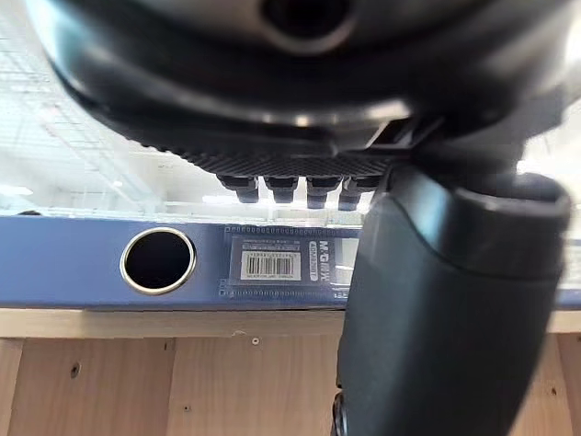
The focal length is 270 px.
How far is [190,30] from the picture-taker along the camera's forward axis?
0.132ft

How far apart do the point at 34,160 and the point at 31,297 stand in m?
0.19

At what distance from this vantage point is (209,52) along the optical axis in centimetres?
4.3

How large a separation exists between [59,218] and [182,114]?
8.2cm

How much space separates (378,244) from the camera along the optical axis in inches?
2.18

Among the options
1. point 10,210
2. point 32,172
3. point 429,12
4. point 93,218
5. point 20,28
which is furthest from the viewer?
point 32,172

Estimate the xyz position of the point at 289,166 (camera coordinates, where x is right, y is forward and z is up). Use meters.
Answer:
(0.000, 0.067, 0.012)

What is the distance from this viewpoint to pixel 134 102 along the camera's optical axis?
0.154ft

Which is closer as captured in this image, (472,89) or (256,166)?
(472,89)

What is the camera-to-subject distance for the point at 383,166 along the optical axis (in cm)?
6.2

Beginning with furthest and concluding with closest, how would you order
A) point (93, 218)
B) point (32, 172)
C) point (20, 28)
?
point (32, 172) → point (20, 28) → point (93, 218)

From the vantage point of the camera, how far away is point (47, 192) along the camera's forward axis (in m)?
0.25

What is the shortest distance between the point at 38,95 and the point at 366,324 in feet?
0.70

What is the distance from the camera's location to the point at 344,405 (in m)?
0.07

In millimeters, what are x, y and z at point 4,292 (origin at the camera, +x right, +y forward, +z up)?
(-95, 92, -25)

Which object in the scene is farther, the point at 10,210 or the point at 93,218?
the point at 10,210

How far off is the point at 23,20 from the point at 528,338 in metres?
0.21

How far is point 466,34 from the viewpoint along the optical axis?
0.04 metres

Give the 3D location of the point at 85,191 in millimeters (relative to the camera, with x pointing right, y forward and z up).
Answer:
(-185, 258, 23)

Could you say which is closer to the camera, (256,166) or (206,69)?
(206,69)

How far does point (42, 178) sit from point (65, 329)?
201 mm

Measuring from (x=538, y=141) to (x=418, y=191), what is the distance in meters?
0.27

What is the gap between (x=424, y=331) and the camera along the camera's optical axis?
0.05 metres
